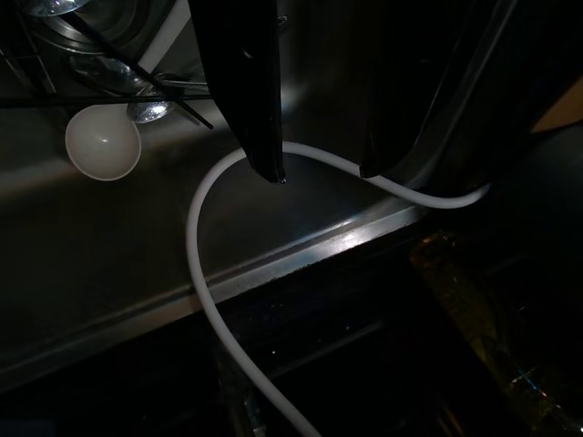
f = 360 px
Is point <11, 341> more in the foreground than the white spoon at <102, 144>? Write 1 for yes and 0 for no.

1

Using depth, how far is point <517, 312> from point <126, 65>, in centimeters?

I'd say 47.7 cm.

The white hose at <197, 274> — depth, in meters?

About 0.332 m.

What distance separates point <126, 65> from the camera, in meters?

0.335 m from the camera.

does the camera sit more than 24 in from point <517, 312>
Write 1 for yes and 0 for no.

0

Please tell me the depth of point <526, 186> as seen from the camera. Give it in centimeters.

32.8 cm, roughly.

